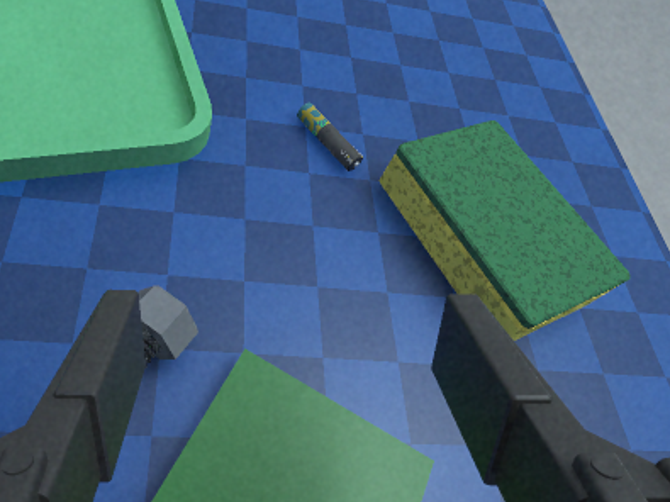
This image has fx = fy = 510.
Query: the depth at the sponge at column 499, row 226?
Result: Somewhere near 24.6cm.
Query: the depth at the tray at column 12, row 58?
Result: Somewhere near 24.6cm.
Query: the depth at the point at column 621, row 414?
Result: Somewhere near 24.7cm.
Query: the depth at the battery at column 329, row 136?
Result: Somewhere near 27.4cm.
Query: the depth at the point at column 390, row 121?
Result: Somewhere near 30.9cm.
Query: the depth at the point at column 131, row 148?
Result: Somewhere near 22.5cm.
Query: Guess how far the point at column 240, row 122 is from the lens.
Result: It's roughly 27.3cm from the lens.
